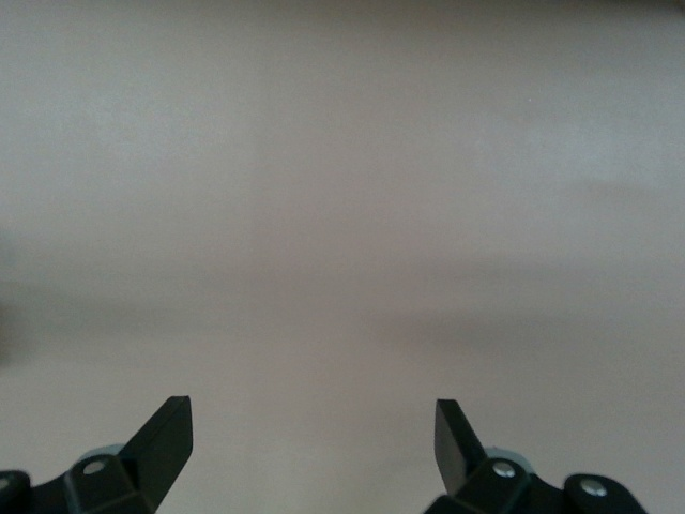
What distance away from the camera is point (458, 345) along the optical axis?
59.7 centimetres

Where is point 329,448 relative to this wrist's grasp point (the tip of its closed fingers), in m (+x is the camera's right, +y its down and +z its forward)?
(-0.013, 0.225, 0.456)

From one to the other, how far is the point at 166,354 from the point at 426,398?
1.249 ft

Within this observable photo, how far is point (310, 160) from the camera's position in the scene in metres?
0.540

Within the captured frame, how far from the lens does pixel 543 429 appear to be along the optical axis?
629mm

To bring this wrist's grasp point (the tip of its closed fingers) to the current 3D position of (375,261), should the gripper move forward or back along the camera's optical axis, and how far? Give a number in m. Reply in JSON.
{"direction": "forward", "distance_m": 0.405}

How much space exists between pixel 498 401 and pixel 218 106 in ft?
1.872

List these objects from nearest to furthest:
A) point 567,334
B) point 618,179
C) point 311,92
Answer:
point 311,92
point 618,179
point 567,334

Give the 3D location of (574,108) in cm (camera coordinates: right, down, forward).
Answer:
(30.2, -19.8, 54.2)

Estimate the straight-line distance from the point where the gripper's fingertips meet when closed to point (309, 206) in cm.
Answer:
41.0

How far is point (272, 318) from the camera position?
1.898 feet

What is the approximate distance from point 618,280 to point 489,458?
1.945 feet

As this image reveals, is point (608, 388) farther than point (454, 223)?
Yes

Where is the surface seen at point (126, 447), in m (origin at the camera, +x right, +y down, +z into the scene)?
(-0.062, 0.053, 0.116)

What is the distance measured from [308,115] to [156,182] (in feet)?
0.710

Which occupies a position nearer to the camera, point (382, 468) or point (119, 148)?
point (119, 148)

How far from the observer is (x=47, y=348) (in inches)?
22.60

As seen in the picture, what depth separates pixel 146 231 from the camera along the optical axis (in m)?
0.549

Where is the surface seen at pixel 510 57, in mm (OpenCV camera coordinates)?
(211, -258, 527)

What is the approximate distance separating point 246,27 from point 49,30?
23.7 cm

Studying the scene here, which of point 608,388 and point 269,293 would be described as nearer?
point 269,293

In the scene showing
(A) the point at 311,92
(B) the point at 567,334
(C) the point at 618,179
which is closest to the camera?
(A) the point at 311,92

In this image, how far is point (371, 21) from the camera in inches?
20.19

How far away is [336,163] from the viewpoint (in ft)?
1.781

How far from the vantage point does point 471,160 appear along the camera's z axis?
549 mm

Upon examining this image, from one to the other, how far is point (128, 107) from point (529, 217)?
0.545 m

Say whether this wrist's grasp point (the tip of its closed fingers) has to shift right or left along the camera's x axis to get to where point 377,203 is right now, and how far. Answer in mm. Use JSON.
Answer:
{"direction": "right", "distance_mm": 54}
